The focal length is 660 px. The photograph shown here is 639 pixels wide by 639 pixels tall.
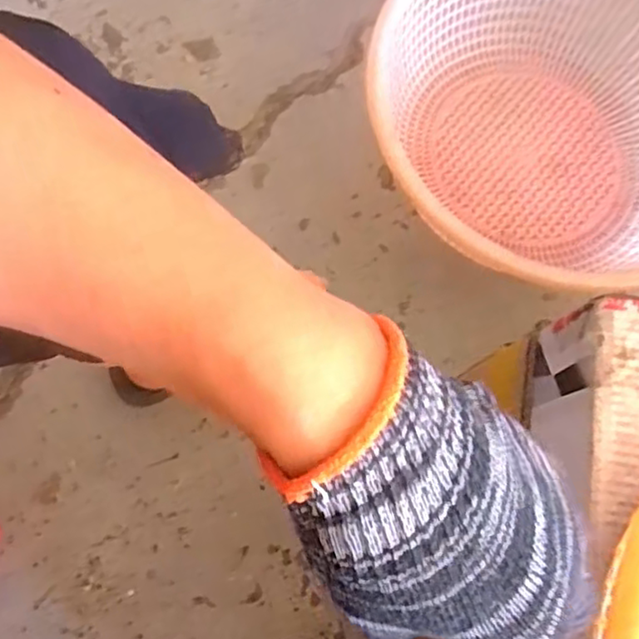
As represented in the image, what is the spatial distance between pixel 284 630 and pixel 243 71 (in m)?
0.618

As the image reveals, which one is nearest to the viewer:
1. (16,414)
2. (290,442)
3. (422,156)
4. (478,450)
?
(290,442)

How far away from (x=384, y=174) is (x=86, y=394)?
41.1cm

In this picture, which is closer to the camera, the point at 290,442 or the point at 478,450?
the point at 290,442

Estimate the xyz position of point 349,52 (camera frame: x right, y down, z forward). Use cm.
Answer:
(2.9, -30.6, 82.3)

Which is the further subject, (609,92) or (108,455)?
(609,92)

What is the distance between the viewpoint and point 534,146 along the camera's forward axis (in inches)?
32.43

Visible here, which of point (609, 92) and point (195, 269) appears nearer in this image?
point (195, 269)

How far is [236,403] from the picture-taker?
0.163 meters

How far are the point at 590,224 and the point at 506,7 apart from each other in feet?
0.859

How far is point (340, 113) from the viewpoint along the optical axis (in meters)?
0.803

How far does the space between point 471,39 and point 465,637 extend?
779mm

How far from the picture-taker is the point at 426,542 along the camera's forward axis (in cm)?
16.8

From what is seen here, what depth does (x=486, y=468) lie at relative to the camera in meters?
0.180

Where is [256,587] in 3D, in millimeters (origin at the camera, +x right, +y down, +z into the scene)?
(-62, 268, 623)

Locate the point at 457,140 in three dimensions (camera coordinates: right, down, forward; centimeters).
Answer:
(15.2, -19.9, 80.9)

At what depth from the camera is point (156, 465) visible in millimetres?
646

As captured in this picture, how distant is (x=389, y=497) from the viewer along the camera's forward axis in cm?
16.3

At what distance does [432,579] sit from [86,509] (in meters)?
0.534

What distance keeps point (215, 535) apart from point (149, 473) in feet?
0.301

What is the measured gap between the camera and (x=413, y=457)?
0.545 feet

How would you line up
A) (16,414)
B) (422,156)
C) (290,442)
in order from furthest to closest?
(422,156), (16,414), (290,442)

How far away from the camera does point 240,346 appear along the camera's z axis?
0.527ft
